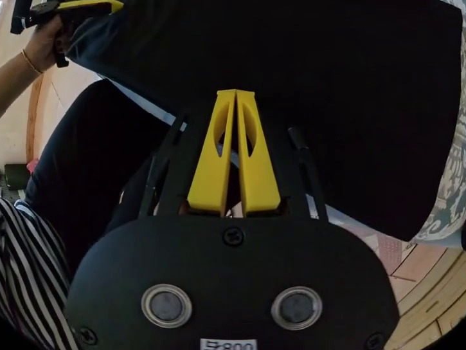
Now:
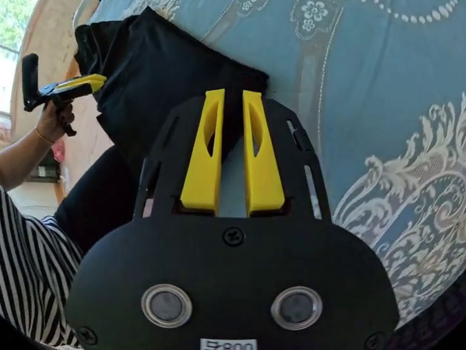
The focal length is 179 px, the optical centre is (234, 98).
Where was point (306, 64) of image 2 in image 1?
out of view
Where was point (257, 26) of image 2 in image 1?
out of view
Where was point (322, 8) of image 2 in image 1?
out of view
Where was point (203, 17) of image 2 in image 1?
out of view
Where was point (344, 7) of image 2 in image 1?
out of view
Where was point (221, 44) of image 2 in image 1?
out of view
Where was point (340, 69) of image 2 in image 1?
out of view
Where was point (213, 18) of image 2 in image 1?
out of view
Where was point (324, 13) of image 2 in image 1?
out of view
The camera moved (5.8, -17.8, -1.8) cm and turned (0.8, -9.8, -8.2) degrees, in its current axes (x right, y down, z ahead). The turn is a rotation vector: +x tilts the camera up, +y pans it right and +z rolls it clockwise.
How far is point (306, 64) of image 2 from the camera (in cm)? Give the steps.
In image 1: out of view, so can't triangulate
Estimated depth ~ 21.8 cm
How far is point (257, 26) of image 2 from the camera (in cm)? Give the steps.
In image 1: out of view, so can't triangulate
Estimated depth ~ 26.5 cm
